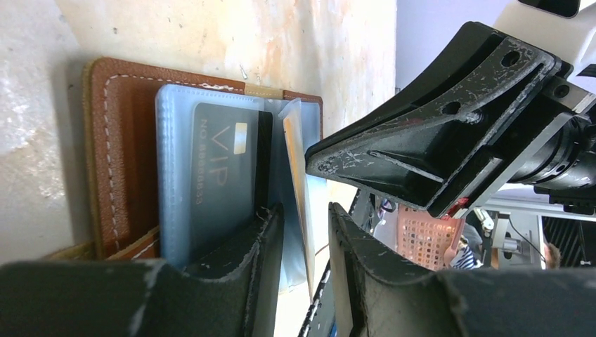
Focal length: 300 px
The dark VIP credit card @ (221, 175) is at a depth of nine centimetres.
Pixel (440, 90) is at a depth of sixteen centimetres.
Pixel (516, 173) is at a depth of eighteen centimetres.
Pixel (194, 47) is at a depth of nine centimetres.
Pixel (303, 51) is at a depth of seventeen centimetres.
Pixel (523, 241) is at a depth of ninety-two centimetres.
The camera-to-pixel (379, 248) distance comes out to nine centimetres.
